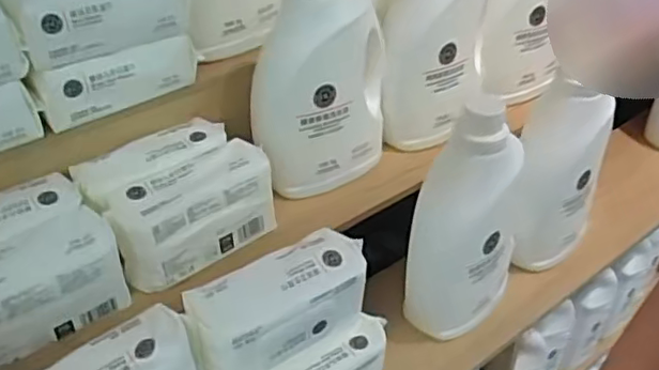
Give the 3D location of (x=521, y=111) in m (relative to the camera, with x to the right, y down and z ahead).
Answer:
(0.320, -0.122, 1.077)

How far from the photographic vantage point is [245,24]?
2.864 ft

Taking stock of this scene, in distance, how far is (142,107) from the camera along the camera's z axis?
0.792 m

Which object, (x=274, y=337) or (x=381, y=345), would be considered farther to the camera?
(x=381, y=345)

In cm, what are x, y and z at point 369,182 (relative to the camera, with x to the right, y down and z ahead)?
(5.6, -0.4, 90.9)

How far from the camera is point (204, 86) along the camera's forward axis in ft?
2.748

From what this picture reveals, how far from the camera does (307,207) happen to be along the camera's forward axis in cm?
84.7

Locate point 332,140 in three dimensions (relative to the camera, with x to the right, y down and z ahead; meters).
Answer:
(0.003, -0.058, 0.841)

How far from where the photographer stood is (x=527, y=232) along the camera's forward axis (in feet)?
2.865

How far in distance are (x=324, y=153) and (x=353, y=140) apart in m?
0.046

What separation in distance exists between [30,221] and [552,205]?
644 millimetres

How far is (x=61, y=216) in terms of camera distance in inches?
27.11

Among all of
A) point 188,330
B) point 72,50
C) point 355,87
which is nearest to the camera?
point 188,330

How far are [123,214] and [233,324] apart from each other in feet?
0.595

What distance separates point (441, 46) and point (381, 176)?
0.649ft

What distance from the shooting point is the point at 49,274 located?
0.636m

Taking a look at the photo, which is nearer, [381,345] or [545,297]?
[381,345]

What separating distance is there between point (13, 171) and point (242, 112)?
0.968 ft

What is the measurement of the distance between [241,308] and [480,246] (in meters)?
0.299

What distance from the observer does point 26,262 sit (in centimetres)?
63.7

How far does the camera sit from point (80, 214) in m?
0.693

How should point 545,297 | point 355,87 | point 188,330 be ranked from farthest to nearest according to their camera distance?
point 545,297
point 355,87
point 188,330

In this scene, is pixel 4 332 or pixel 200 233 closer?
pixel 4 332
